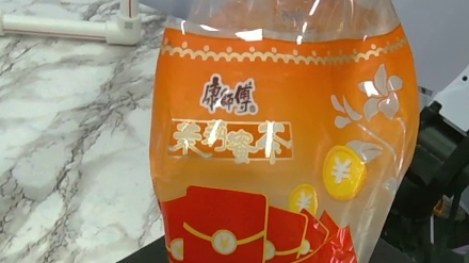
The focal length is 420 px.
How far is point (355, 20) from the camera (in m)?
0.087
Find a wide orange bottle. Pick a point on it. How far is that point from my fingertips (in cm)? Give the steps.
Where the fingertips would meet: pixel (277, 204), depth: about 14.9 cm
Wide orange bottle: pixel (285, 130), depth: about 7.4 cm
Forward = object depth - fingertip depth = 7.4 - 14.9 = -7.5 cm
Right of the fingertips: about 0.5 cm
Down from the fingertips: about -2.2 cm
Straight-line distance = sqrt(forward^2 + right^2 + down^2) = sqrt((-7.5)^2 + 0.5^2 + (-2.2)^2) = 7.8 cm
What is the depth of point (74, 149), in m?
0.468
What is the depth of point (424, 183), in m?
0.462
